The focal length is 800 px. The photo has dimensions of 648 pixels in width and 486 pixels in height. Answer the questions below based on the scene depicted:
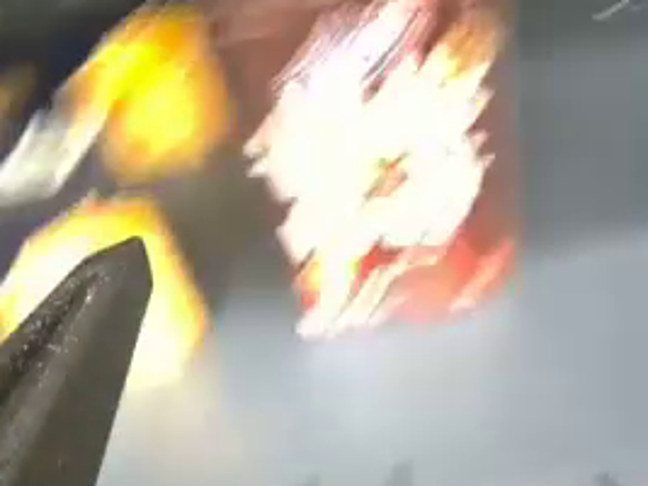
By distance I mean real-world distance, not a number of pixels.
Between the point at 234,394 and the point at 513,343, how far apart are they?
11.7 centimetres

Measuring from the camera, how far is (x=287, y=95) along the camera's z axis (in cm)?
26.2

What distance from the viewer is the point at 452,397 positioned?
1.013 feet

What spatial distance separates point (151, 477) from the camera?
30.8cm

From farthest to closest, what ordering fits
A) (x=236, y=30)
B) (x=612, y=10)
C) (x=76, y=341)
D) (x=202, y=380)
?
1. (x=612, y=10)
2. (x=202, y=380)
3. (x=236, y=30)
4. (x=76, y=341)

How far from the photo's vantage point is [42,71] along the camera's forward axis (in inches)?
16.04

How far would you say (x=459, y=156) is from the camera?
0.283 meters

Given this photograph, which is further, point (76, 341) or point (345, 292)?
point (345, 292)

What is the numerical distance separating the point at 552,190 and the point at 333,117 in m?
0.157

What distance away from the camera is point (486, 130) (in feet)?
0.907

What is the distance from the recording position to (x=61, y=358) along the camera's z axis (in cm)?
9.6

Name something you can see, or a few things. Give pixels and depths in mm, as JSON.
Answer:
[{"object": "blurred brown box", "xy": [377, 134], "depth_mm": 275}]

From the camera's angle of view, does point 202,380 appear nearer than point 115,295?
No

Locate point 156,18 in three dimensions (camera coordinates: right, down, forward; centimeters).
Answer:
(-7.8, -10.6, 39.9)

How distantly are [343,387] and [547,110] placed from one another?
201 mm

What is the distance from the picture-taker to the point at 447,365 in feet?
1.049

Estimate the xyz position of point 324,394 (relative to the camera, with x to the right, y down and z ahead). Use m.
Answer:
(0.001, 0.061, 0.320)

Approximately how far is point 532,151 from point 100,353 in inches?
13.17
